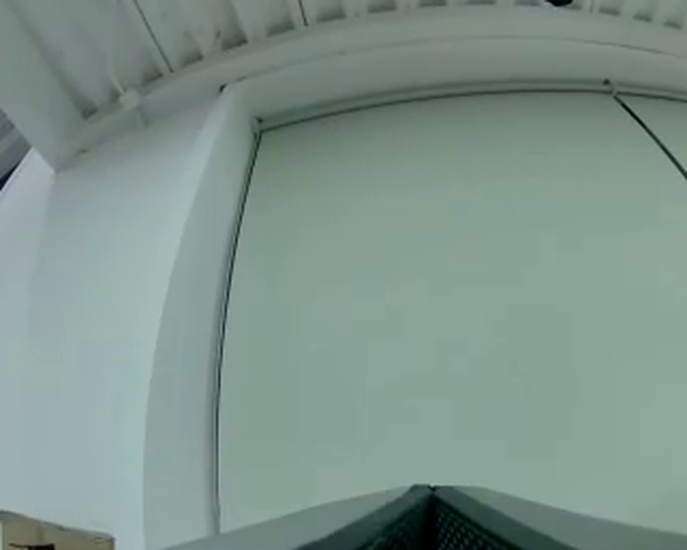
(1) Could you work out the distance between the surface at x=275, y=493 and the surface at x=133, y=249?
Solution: That's roughly 30.0 in.
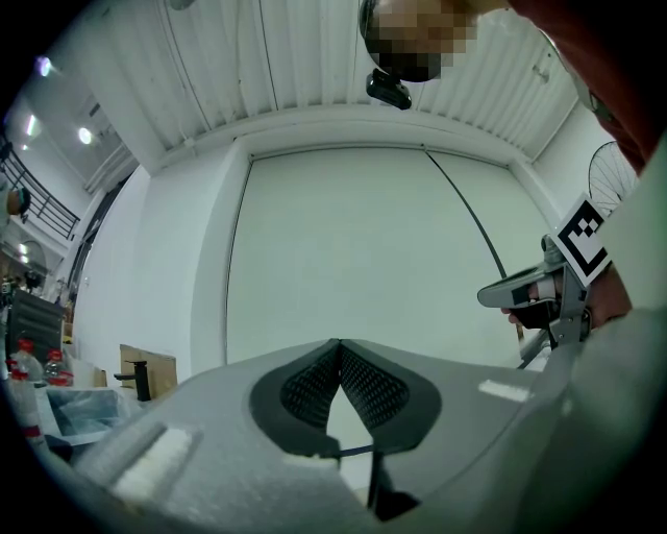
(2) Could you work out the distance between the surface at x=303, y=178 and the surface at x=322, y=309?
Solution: That's roughly 35.5 in.
